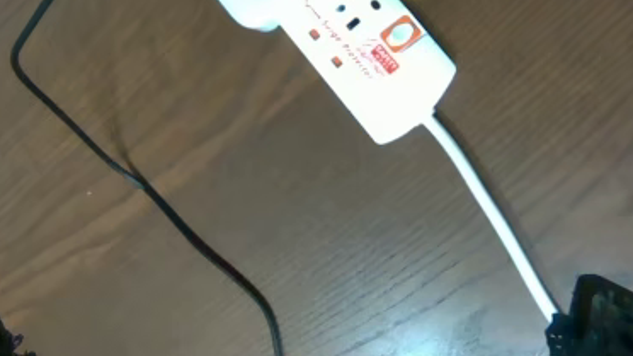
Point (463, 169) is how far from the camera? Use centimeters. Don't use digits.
thirty-five centimetres
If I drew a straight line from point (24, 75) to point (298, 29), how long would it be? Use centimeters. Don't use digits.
twenty-three centimetres
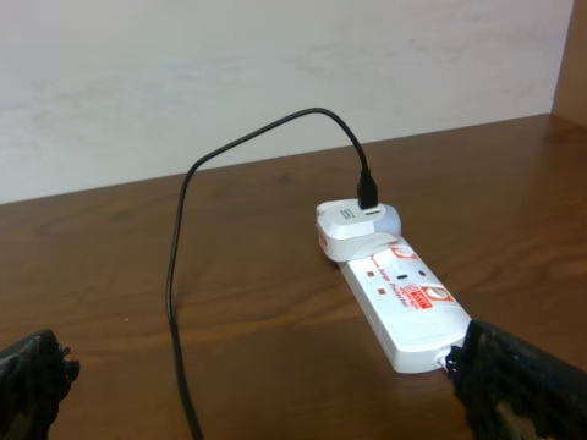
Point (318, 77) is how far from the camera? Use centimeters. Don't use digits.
fifty-seven centimetres
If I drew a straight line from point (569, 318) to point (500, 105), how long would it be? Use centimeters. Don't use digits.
forty-four centimetres
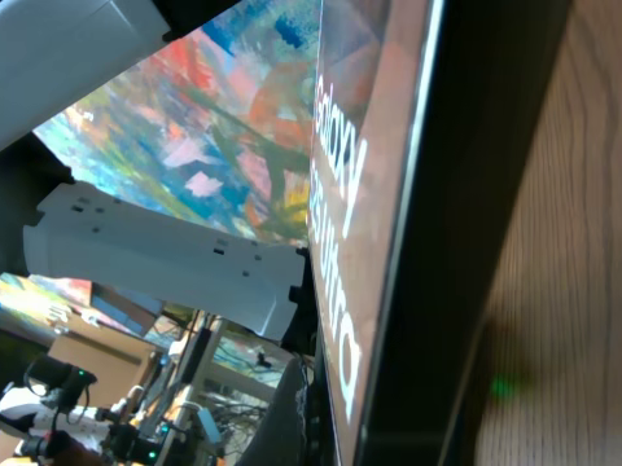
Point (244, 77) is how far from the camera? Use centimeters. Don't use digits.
ninety-one centimetres
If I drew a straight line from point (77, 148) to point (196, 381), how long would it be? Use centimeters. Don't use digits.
eighty-four centimetres
